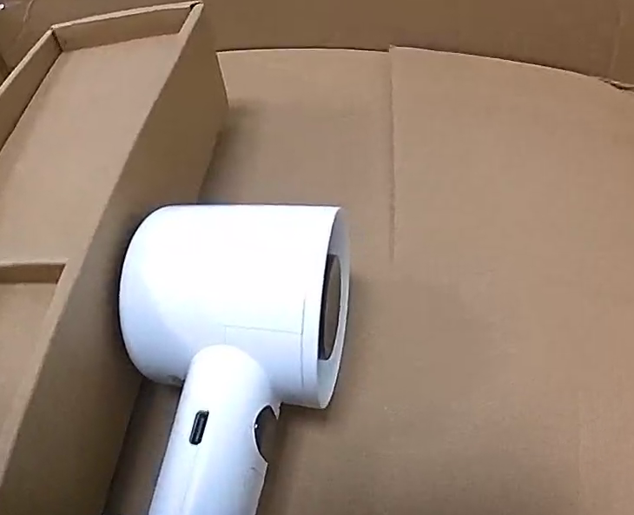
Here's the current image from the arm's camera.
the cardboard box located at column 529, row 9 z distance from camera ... 9.9 inches.
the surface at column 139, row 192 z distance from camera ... 6.0 inches.
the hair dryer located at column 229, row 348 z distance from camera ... 4.8 inches.
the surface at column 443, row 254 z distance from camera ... 7.5 inches.
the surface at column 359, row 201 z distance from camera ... 8.3 inches.
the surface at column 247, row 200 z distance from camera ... 8.4 inches.
